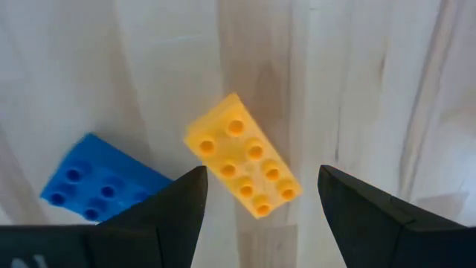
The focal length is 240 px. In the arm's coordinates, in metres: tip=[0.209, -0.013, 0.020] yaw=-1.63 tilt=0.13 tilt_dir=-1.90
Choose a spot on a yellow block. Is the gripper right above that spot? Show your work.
Yellow block: at (243, 155)
Where the gripper would land: (259, 165)
Error right in the picture: about -0.007 m
Error up in the picture: about 0.006 m
Picture right, in the arm's axes = (cos(yaw), sin(yaw)) = (cos(-1.63), sin(-1.63)) = (-0.059, -0.998)
Picture up, in the arm's axes = (-sin(yaw), cos(yaw)) = (0.998, -0.059)
Move = error right * picture right + error up * picture up = -0.007 * (-0.059, -0.998) + 0.006 * (0.998, -0.059) = (0.006, 0.007) m
New position = tip + move = (0.209, -0.013) + (0.006, 0.007) = (0.215, -0.006) m
Length of the move = sqrt(0.006^2 + 0.007^2) = 0.009 m
Lined up (within 0.02 m)? 0.009 < 0.02, so yes
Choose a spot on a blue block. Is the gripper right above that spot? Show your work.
Blue block: at (97, 179)
Where the gripper would land: (259, 165)
Error right in the picture: about -0.078 m
Error up in the picture: about -0.006 m
Picture right, in the arm's axes = (cos(yaw), sin(yaw)) = (cos(-1.63), sin(-1.63)) = (-0.059, -0.998)
Picture up, in the arm's axes = (-sin(yaw), cos(yaw)) = (0.998, -0.059)
Move = error right * picture right + error up * picture up = -0.078 * (-0.059, -0.998) + (-0.006) * (0.998, -0.059) = (-0.001, 0.078) m
New position = tip + move = (0.209, -0.013) + (-0.001, 0.078) = (0.208, 0.065) m
Length of the move = sqrt((-0.001)^2 + 0.078^2) = 0.078 m
Lined up (within 0.02 m)? 0.078 >= 0.02, so no
